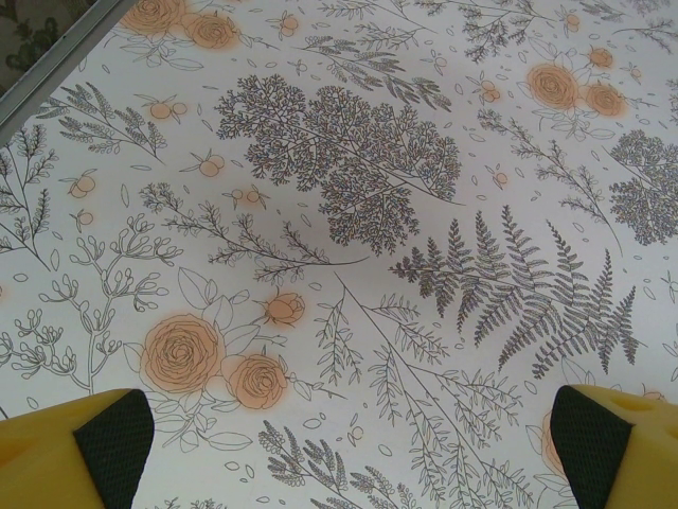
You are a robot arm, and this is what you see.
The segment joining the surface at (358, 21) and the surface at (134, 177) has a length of 19 cm.
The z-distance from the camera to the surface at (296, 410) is 21 cm.
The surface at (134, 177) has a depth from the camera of 23 cm.
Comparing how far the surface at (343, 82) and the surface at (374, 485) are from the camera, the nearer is the surface at (374, 485).
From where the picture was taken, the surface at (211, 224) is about 23 cm away.
